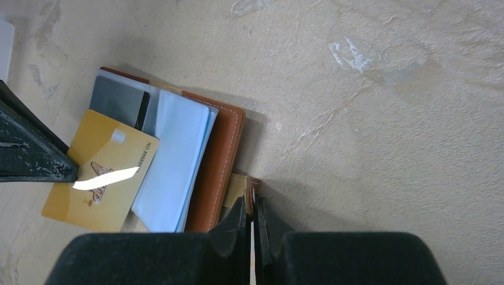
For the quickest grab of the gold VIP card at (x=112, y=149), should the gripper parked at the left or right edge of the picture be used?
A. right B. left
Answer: B
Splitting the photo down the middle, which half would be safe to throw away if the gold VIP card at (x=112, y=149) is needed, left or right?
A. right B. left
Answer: A
